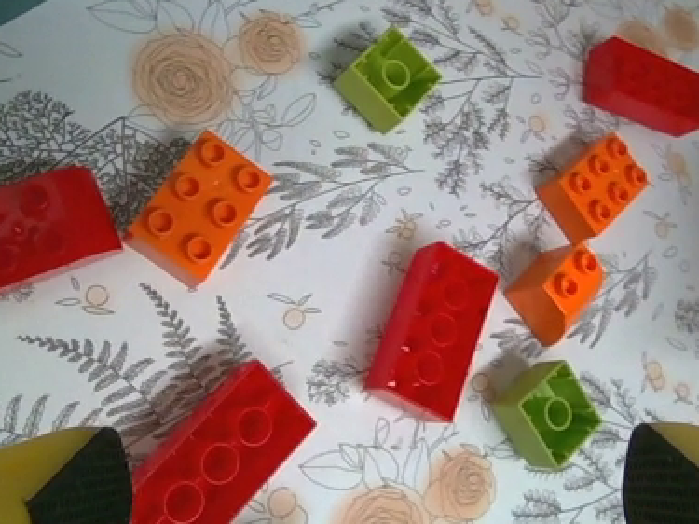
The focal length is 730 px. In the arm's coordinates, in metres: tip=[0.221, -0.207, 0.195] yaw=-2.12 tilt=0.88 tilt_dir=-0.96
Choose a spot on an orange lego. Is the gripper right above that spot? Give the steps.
Orange lego: at (189, 224)
Spot straight below the gripper: (159, 450)
Error right in the picture ≈ 0.006 m
Error up in the picture ≈ 0.075 m
Picture right, in the arm's axes = (cos(yaw), sin(yaw)) = (cos(-2.12), sin(-2.12)) = (-0.522, -0.853)
Picture up, in the arm's axes = (-sin(yaw), cos(yaw)) = (0.853, -0.522)
Move = error right × picture right + error up × picture up = 0.006 × (-0.522, -0.853) + 0.075 × (0.853, -0.522) = (0.061, -0.044) m
Goal = tip + move = (0.221, -0.207) + (0.061, -0.044) = (0.282, -0.251) m
Length of the move = √(0.061² + (-0.044)²) = 0.075 m
Lined up (within 0.02 m)? 0.075 ≥ 0.02, so no
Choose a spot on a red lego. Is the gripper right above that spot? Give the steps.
Red lego: at (437, 321)
Spot straight below the gripper: (159, 450)
Error right in the picture ≈ 0.104 m
Error up in the picture ≈ 0.046 m
Picture right, in the arm's axes = (cos(yaw), sin(yaw)) = (cos(-2.12), sin(-2.12)) = (-0.522, -0.853)
Picture up, in the arm's axes = (-sin(yaw), cos(yaw)) = (0.853, -0.522)
Move = error right × picture right + error up × picture up = 0.104 × (-0.522, -0.853) + 0.046 × (0.853, -0.522) = (-0.015, -0.113) m
Goal = tip + move = (0.221, -0.207) + (-0.015, -0.113) = (0.206, -0.320) m
Length of the move = √((-0.015)² + (-0.113)²) = 0.114 m
Lined up (within 0.02 m)? 0.114 ≥ 0.02, so no
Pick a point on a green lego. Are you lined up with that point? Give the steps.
Green lego: at (390, 79)
Spot straight below the gripper: (159, 450)
Error right in the picture ≈ 0.089 m
Error up in the picture ≈ 0.152 m
Picture right, in the arm's axes = (cos(yaw), sin(yaw)) = (cos(-2.12), sin(-2.12)) = (-0.522, -0.853)
Picture up, in the arm's axes = (-sin(yaw), cos(yaw)) = (0.853, -0.522)
Move = error right × picture right + error up × picture up = 0.089 × (-0.522, -0.853) + 0.152 × (0.853, -0.522) = (0.083, -0.155) m
Goal = tip + move = (0.221, -0.207) + (0.083, -0.155) = (0.304, -0.362) m
Length of the move = √(0.083² + (-0.155)²) = 0.176 m
Lined up (within 0.02 m)? 0.176 ≥ 0.02, so no
